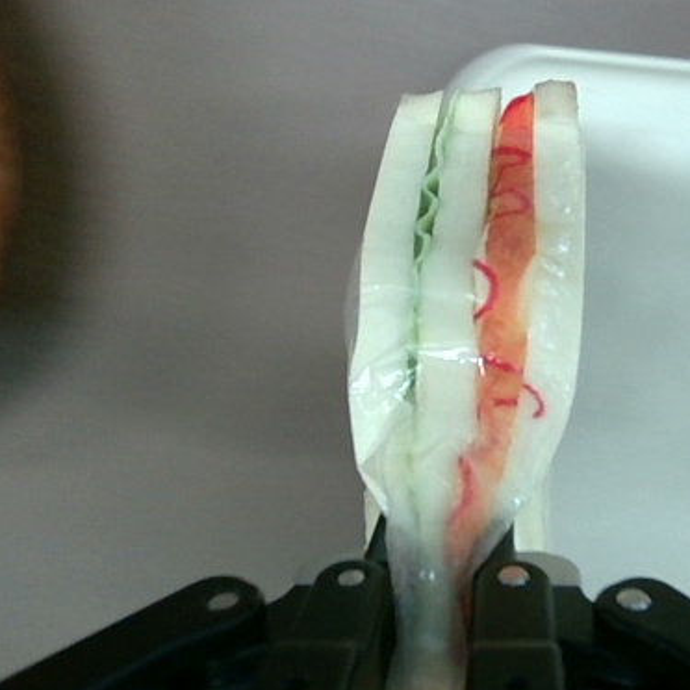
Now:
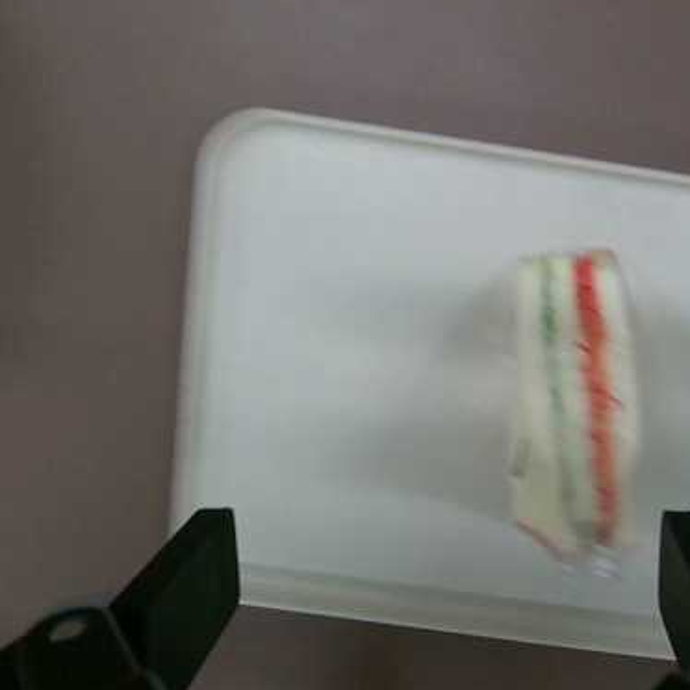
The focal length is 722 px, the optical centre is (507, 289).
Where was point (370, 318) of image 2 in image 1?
[658, 309]
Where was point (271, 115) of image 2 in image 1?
[534, 51]
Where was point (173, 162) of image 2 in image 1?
hidden
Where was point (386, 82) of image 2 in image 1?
out of view
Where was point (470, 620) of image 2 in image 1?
out of view
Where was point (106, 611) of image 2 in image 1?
on the gripper
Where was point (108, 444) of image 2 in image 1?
[334, 467]
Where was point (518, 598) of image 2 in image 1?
out of view
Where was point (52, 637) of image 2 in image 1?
on the gripper
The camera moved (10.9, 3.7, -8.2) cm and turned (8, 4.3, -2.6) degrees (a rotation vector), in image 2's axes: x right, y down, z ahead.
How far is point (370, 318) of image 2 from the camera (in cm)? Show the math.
In image 1: (658, 309)
Lens distortion: small
Without the rotation = (658, 309) rotated by (-8, -4.3, 2.6) degrees = (601, 416)
Shift in x = 601 - 370 = 231 px
Pixels from centre = 601 - 507 = 94 px
Depth = (focal length × move right - pixels from centre × move ahead) / shift = (722 × 10.9 - 94 × (-8.2)) / 231 = (7869.8 - (-770.8)) / 231 = 8640.6 / 231 = 37.4 cm
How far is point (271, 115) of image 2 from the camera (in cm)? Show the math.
In image 1: (534, 51)
Lens distortion: small
Without the rotation = (534, 51) rotated by (-8, -4.3, 2.6) degrees = (488, 159)
Shift in x = 488 - 271 = 217 px
Pixels from centre = 488 - 507 = -19 px
Depth = (focal length × move right - pixels from centre × move ahead) / shift = (722 × 10.9 - (-19) × (-8.2)) / 217 = (7869.8 - 155.8) / 217 = 7714 / 217 = 35.5 cm
